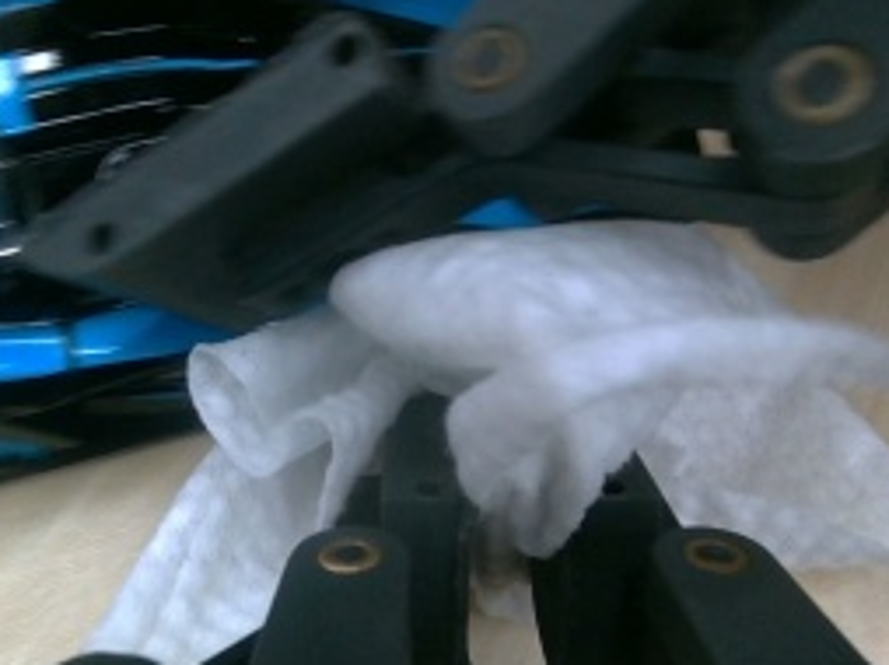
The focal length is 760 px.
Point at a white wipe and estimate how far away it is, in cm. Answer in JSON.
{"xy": [603, 344], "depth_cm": 6.7}
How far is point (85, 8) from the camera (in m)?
0.094
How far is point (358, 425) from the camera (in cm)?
8.0
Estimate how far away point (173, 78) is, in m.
0.088
